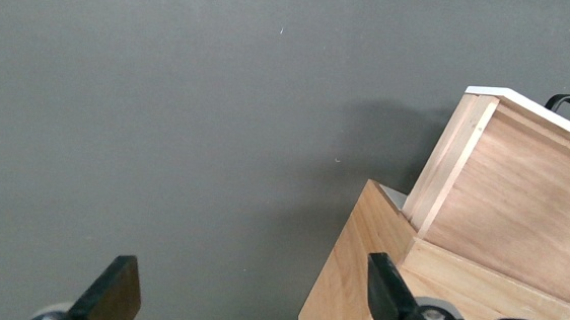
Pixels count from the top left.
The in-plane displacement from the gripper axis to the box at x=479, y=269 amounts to 8 in right and 4 in down.
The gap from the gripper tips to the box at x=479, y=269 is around 13 in.
